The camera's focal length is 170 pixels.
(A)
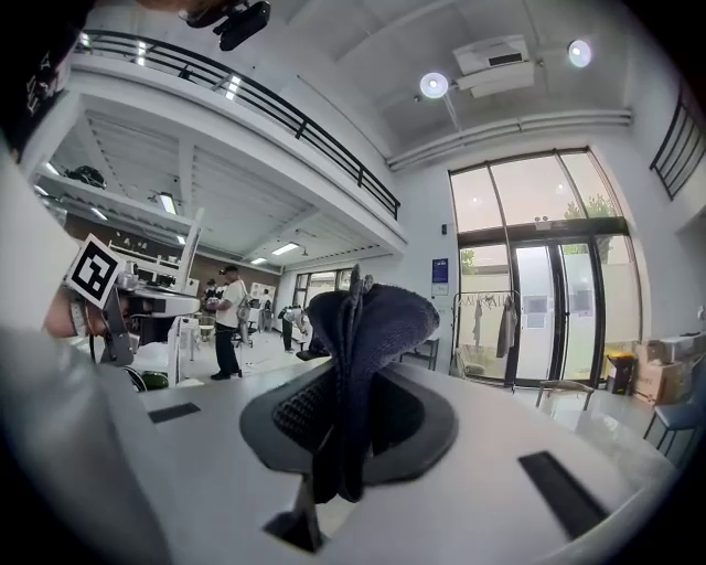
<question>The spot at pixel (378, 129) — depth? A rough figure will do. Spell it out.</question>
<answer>Three hundred twelve centimetres.</answer>
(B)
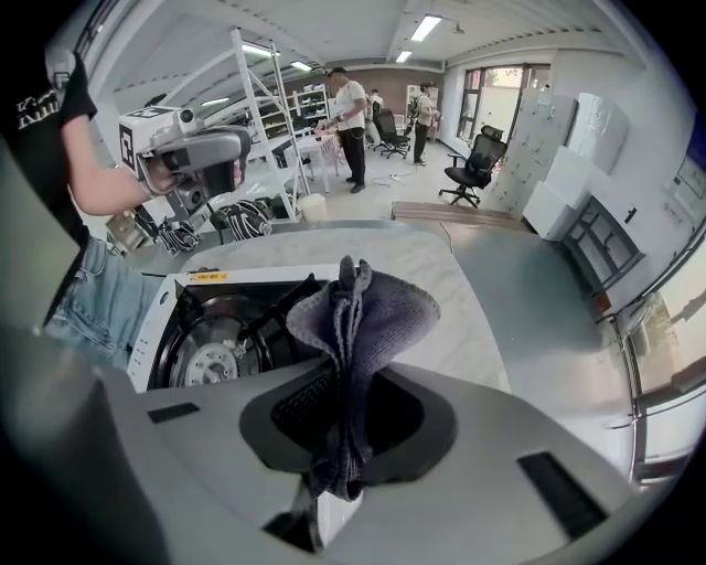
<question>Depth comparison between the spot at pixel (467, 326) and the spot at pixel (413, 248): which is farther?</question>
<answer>The spot at pixel (413, 248).</answer>
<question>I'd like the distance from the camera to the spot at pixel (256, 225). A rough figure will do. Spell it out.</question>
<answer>One hundred twenty-eight centimetres.</answer>
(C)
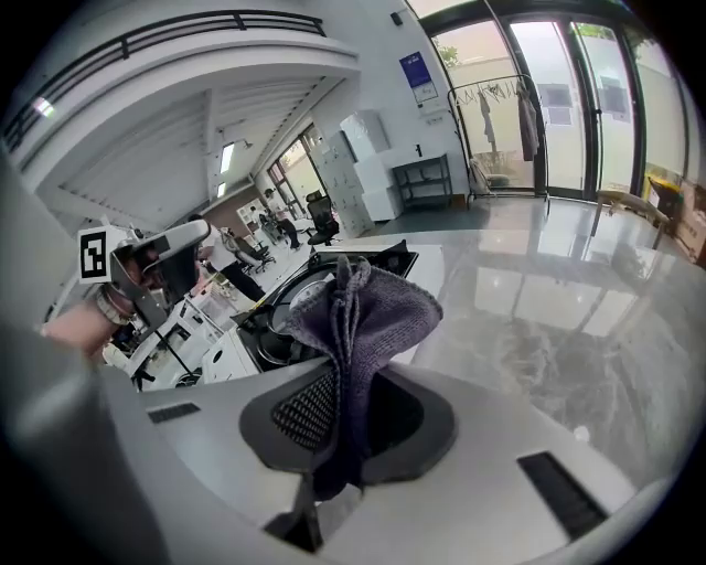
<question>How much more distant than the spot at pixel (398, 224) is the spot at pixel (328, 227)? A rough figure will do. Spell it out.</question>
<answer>Sixty-four centimetres.</answer>
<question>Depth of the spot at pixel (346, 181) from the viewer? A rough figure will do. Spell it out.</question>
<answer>Two hundred fifty-four centimetres.</answer>
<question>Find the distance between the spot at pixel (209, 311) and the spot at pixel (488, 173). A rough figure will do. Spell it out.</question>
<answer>Four hundred seventy-nine centimetres.</answer>
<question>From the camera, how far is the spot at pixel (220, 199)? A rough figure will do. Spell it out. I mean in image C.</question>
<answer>Four hundred twenty-seven centimetres.</answer>
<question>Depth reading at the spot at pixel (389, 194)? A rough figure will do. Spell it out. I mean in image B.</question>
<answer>Two hundred thirty centimetres.</answer>
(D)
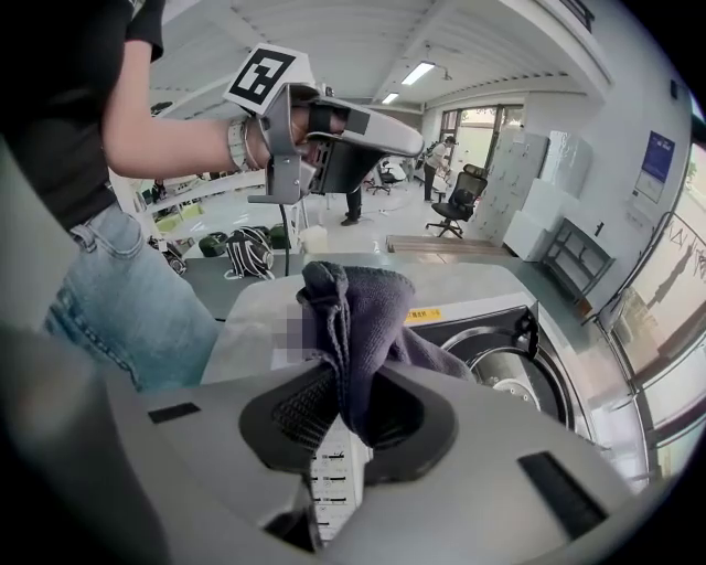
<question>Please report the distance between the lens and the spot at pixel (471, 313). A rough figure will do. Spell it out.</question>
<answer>Sixteen centimetres.</answer>
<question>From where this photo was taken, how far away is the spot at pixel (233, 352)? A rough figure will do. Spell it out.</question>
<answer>Twenty centimetres.</answer>
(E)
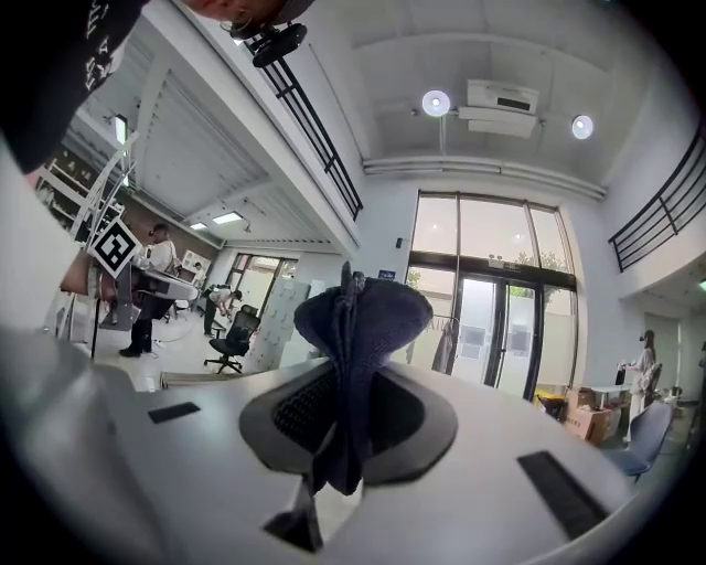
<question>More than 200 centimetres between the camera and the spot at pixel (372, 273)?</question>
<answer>Yes.</answer>
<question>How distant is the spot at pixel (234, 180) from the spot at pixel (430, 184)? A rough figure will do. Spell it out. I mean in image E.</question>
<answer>Three hundred seventy-eight centimetres.</answer>
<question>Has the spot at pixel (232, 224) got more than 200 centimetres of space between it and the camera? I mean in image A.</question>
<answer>Yes.</answer>
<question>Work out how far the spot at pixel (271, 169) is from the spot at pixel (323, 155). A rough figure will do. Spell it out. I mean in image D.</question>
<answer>Six centimetres.</answer>
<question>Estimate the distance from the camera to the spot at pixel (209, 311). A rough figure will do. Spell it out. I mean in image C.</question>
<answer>Two hundred thirty-three centimetres.</answer>
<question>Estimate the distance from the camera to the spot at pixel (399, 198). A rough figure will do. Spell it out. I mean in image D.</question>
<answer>Three hundred sixty-eight centimetres.</answer>
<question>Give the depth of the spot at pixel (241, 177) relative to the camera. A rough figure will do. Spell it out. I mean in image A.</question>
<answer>One hundred eighty-three centimetres.</answer>
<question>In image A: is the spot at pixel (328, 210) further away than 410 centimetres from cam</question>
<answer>No.</answer>
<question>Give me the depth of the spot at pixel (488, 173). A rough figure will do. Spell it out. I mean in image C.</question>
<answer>One hundred sixty-seven centimetres.</answer>
